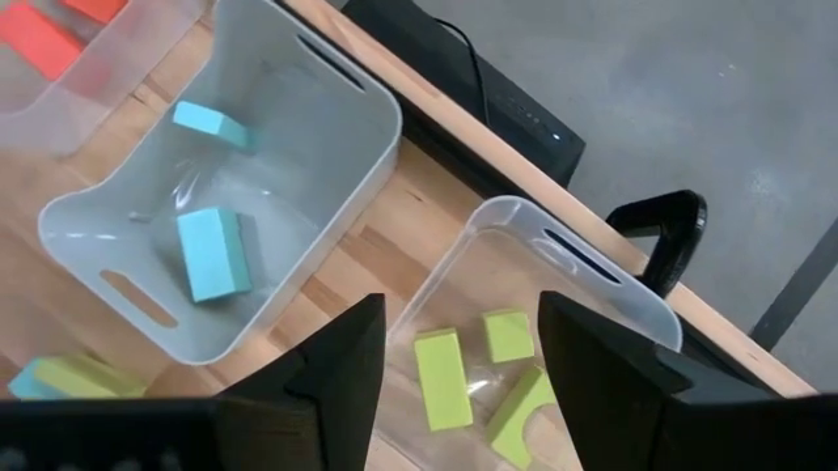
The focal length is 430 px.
lateral correction for the small red-orange cube at x=36, y=37 = left
the yellow-green block at x=435, y=346 relative offset (hand frame) = left 0.005 metres / down 0.112 metres / forward 0.145 metres
fingers to the blue block at x=207, y=226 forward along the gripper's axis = 0.178 metres
the blue block at x=207, y=226 side-to-side offset relative to the gripper = left 0.162 metres
the small red-orange cube at x=36, y=37 depth value = 0.302 metres
